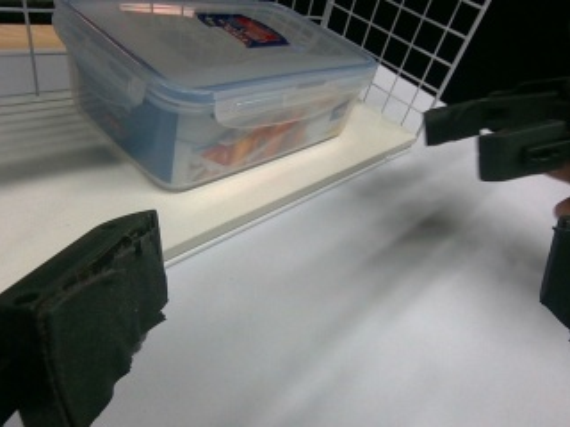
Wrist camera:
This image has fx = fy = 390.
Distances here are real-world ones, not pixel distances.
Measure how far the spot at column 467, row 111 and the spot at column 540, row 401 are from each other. Roughly 0.180 m
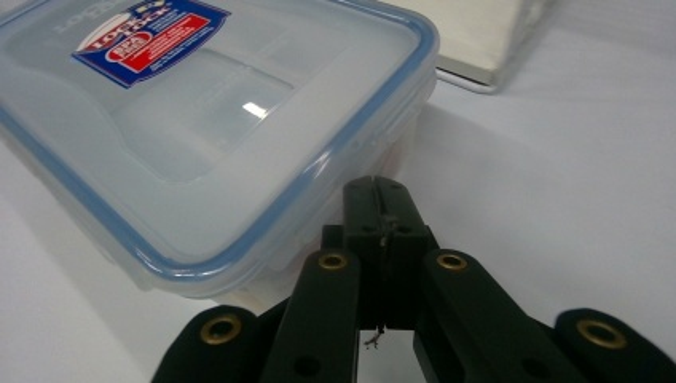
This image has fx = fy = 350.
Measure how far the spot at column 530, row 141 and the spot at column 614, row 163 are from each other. Roughly 0.037 m
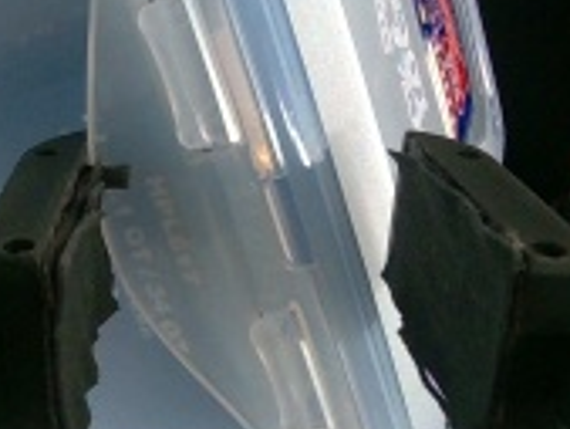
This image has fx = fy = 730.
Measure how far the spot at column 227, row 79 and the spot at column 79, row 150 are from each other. Roughly 0.025 m
